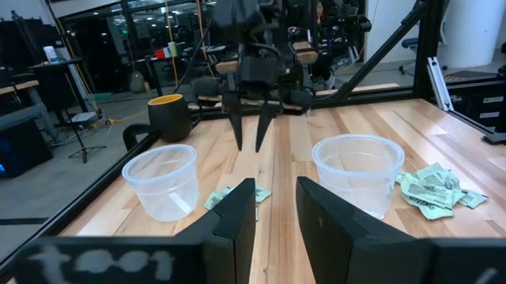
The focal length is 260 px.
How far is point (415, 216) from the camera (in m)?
0.321
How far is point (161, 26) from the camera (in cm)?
424.8
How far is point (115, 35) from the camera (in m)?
4.451
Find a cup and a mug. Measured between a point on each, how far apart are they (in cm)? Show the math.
Cup: pixel (359, 160), depth ≈ 32.7 cm
Mug: pixel (171, 122), depth ≈ 62.2 cm
Difference across the image ≈ 34.6 cm
Depth difference = 62.2 - 32.7 = 29.5 cm
Total distance = √(difference across the image² + depth difference²) = √(34.6² + 29.5²) = 45.5 cm
